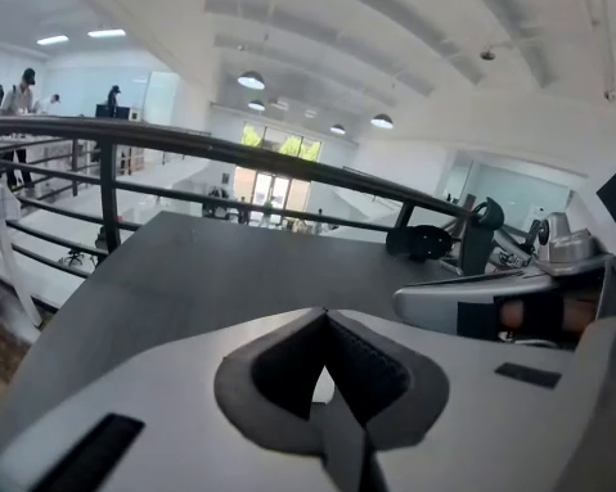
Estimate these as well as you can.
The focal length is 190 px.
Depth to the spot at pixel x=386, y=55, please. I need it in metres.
Looks like 2.756 metres.
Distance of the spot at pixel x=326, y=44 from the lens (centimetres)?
I'd estimate 269.7 centimetres.
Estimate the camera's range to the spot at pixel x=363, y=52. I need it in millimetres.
It's about 2834 millimetres away.
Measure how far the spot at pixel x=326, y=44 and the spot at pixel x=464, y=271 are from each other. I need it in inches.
I'd say 183.3 inches.
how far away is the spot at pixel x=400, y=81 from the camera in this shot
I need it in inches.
About 131.7 inches from the camera.
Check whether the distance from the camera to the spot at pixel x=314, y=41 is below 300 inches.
yes
